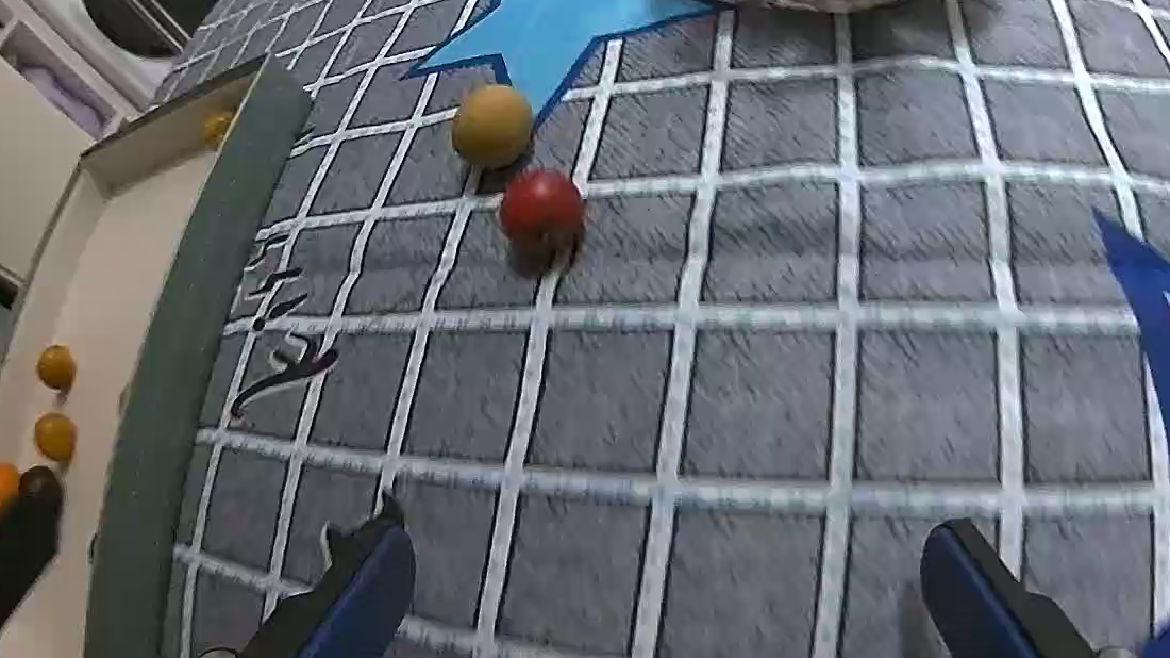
Width-wise, the red fruit located at (542, 203) comes in at 2.2 centimeters.
The distance between the camera and the red fruit located at (542, 203) comes out to 16.6 centimeters.
